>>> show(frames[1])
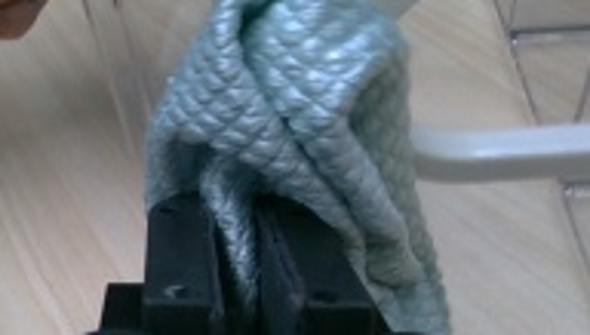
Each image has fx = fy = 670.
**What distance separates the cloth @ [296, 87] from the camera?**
~3.4 in

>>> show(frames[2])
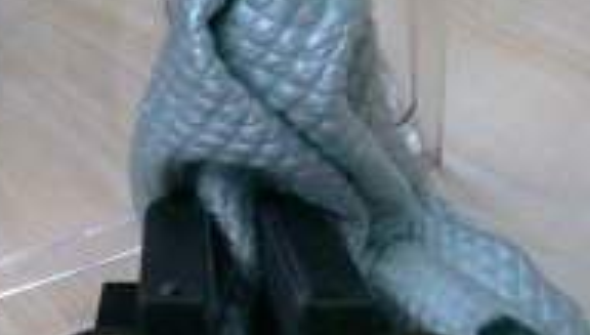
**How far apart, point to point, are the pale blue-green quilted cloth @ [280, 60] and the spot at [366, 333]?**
~1.4 in

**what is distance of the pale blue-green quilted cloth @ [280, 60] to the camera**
~3.4 in

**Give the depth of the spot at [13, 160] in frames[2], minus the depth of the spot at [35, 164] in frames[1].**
-4.1 in

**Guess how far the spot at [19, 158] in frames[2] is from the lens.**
~6.0 in

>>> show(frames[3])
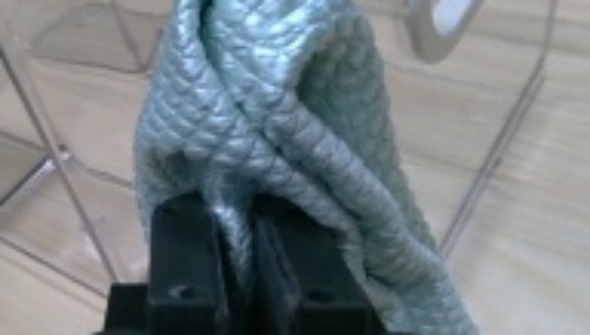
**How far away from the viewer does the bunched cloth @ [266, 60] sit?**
~3.4 in

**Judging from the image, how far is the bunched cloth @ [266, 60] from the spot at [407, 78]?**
~7.9 in

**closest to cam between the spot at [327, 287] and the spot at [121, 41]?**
the spot at [327, 287]

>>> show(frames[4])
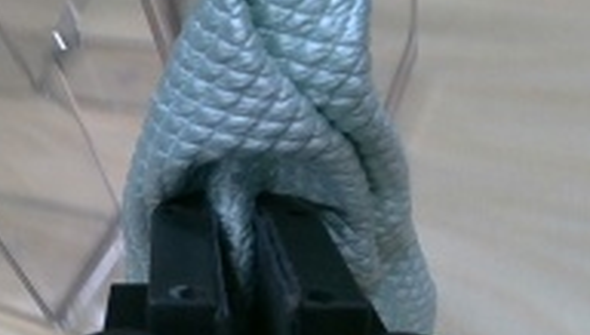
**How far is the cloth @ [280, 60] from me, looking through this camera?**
~3.6 in

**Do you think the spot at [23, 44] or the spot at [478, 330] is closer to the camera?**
the spot at [478, 330]

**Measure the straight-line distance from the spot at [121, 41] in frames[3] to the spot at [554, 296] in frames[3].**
~8.9 in

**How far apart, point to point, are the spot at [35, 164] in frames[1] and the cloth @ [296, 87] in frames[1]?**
~7.9 in

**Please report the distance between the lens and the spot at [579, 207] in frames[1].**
~8.9 in

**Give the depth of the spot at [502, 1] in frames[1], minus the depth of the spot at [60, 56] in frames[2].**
5.5 in

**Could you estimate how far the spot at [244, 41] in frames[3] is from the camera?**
~3.4 in

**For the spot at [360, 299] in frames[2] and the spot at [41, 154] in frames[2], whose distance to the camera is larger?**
the spot at [41, 154] in frames[2]

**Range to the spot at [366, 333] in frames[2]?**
~2.9 in

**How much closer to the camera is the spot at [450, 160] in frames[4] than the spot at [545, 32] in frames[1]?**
2.2 in

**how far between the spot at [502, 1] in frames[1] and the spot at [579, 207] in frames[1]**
~4.7 in

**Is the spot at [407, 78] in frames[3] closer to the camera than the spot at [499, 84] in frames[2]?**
no

